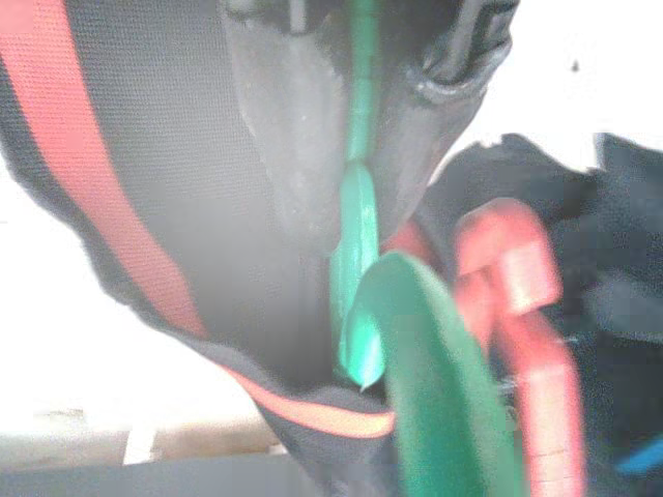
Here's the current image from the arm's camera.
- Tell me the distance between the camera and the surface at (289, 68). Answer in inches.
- 2.0 inches
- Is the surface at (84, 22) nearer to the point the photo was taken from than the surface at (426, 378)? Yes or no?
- No
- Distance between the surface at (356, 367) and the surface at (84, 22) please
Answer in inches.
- 3.5 inches
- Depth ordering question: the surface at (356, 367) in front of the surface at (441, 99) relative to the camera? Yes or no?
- No
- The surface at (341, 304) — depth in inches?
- 3.2 inches
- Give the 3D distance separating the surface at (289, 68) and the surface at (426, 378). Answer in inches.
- 1.6 inches
